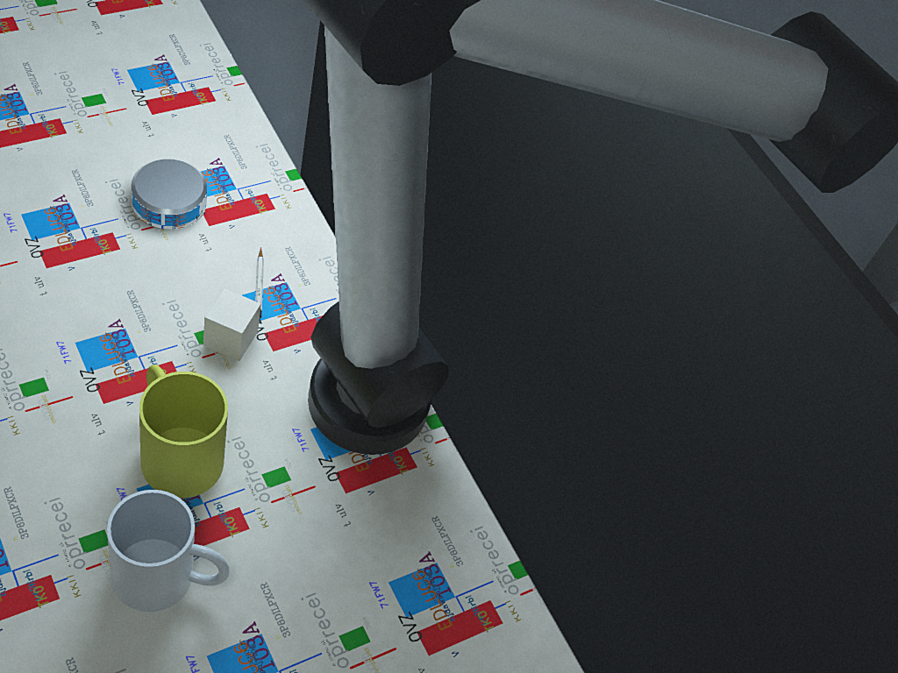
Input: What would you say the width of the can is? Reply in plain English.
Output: Approximately 0.08 metres.
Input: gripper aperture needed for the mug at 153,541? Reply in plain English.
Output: 0.08 metres, roughly.
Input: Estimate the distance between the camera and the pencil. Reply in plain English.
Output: Estimated at 1.41 metres.
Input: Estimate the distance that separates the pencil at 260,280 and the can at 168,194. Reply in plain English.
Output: ~0.15 metres
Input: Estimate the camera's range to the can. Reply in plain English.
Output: About 1.42 metres from the camera.
